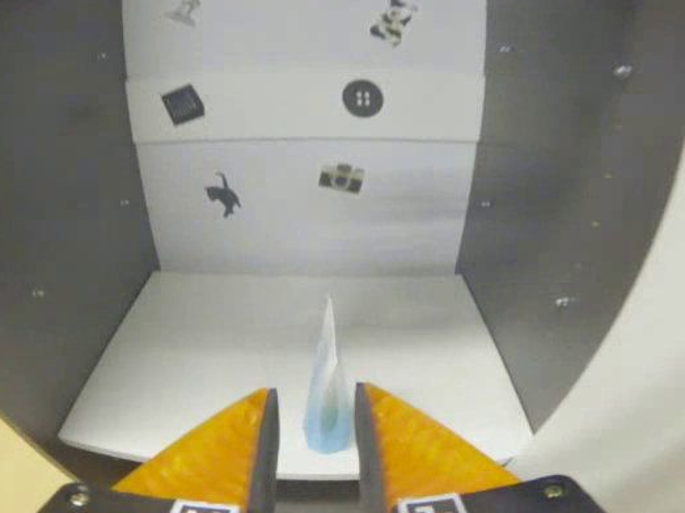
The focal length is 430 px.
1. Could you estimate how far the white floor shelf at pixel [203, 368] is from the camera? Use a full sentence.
In camera coordinates, the white floor shelf at pixel [203, 368] has a depth of 12.5 inches.
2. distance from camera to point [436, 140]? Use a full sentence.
Point [436, 140] has a depth from the camera of 15.7 inches.
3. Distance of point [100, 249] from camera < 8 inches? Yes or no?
No
